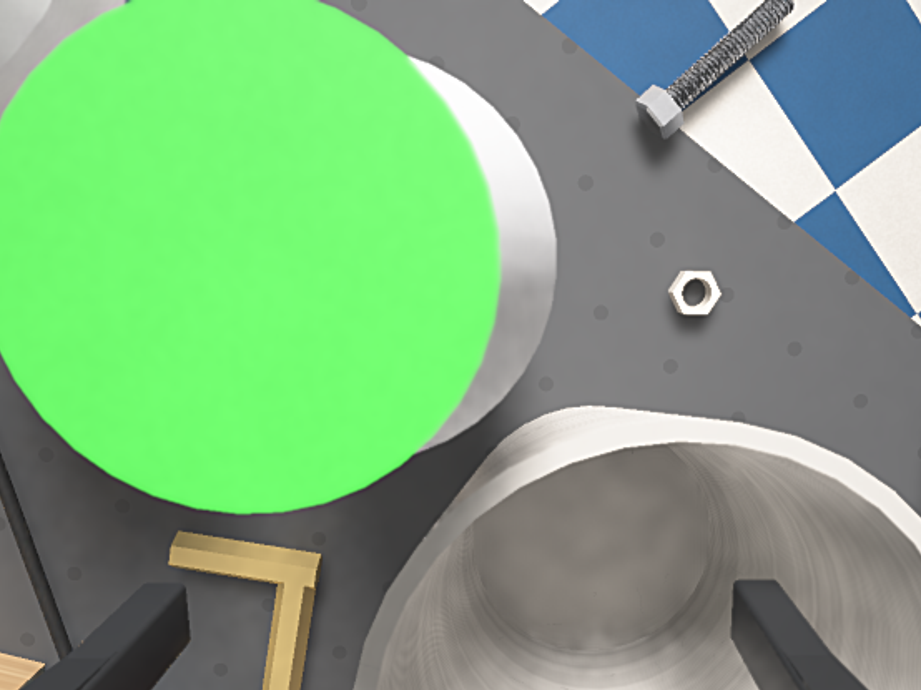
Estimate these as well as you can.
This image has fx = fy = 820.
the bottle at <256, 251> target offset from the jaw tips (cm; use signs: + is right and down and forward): [-1, -6, -8]
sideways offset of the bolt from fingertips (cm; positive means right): 5
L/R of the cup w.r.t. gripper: right
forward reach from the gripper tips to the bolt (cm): 6
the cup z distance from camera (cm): 20
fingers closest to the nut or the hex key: hex key
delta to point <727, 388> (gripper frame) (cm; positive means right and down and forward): [6, -3, 6]
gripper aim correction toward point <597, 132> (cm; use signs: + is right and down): [3, -9]
